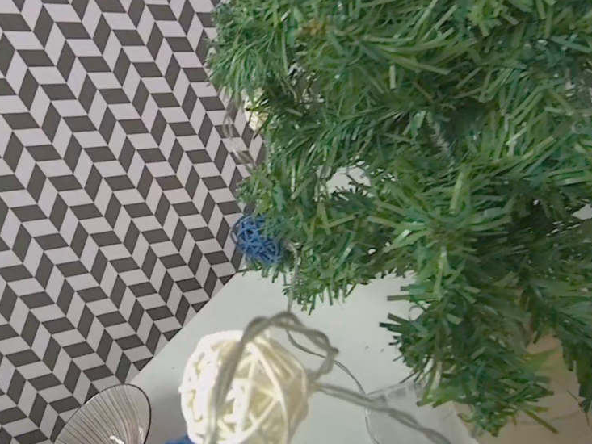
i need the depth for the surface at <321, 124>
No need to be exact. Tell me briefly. The z-distance from the camera to the surface at <321, 124> is 27 cm.
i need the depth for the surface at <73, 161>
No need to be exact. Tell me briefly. The z-distance from the camera to the surface at <73, 161> is 56 cm.
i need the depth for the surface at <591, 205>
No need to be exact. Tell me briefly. The z-distance from the camera to the surface at <591, 205> is 27 cm.
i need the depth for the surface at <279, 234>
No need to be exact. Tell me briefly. The z-distance from the camera to the surface at <279, 234> is 30 cm.
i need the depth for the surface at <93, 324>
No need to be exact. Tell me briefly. The z-distance from the camera to the surface at <93, 324> is 61 cm.
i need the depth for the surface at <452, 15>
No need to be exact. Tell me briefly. The z-distance from the camera to the surface at <452, 15> is 22 cm.
